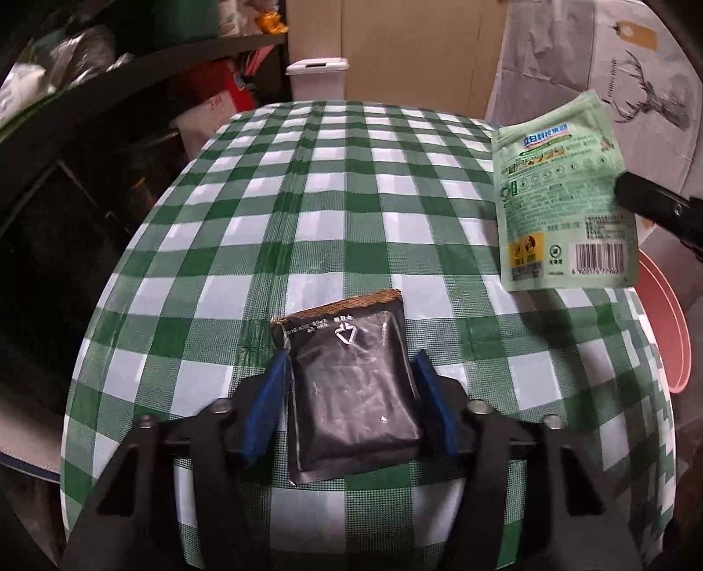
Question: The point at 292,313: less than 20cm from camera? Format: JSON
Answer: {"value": true}

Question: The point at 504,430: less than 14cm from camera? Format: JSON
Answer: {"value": true}

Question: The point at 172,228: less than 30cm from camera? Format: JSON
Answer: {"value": true}

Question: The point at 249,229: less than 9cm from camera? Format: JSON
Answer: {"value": false}

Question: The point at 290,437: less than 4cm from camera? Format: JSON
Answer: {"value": false}

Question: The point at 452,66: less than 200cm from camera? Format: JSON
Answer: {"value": true}

